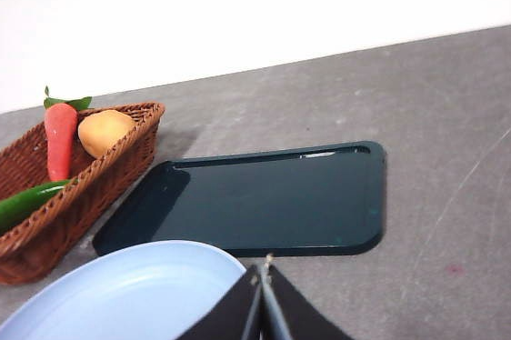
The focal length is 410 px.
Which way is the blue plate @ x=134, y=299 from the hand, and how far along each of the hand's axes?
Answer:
Your fingertips get to the blue plate if you move the hand 98 millimetres to the left, 114 millimetres down and 159 millimetres forward.
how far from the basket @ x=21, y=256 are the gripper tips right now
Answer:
Distance from the fingertips to the basket: 288 millimetres.
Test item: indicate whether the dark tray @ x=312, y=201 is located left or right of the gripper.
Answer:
The side of the gripper that the dark tray is on is the right.
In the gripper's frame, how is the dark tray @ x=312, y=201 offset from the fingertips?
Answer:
The hand-frame displacement from the fingertips to the dark tray @ x=312, y=201 is 44 millimetres to the right, 64 millimetres down and 234 millimetres forward.
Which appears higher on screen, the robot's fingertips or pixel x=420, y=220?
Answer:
In the 2D image, pixel x=420, y=220 appears higher than the robot's fingertips.
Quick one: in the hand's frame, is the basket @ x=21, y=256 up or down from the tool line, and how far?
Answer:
The TCP, moving up or down in the gripper's own frame to center on the basket @ x=21, y=256, needs to go 95 millimetres down.
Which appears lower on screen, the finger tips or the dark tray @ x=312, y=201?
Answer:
In the image, the finger tips appear lower than the dark tray @ x=312, y=201.
